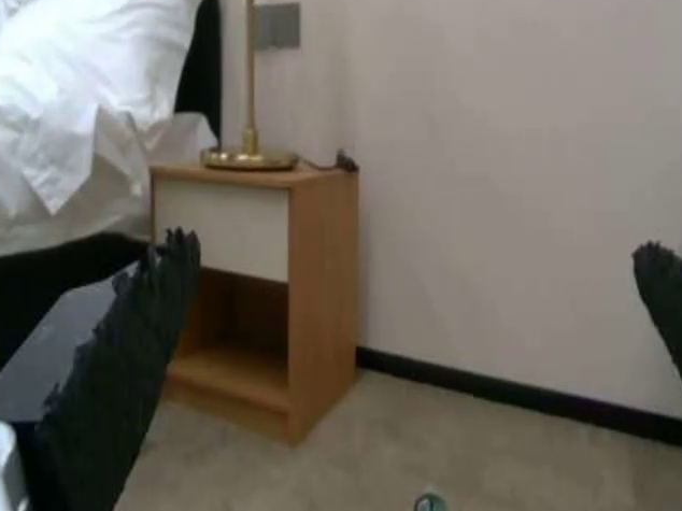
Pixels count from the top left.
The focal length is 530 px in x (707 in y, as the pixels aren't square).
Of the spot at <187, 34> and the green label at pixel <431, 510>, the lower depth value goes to the green label at pixel <431, 510>.
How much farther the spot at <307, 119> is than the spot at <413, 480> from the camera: 0.437 m.
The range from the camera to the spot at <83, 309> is 0.093 m.
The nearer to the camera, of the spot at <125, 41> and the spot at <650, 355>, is the spot at <650, 355>.
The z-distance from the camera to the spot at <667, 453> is 1.131 m.
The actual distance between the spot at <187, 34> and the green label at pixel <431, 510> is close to 1.153 m.
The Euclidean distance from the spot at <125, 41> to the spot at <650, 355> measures 1.415 m.
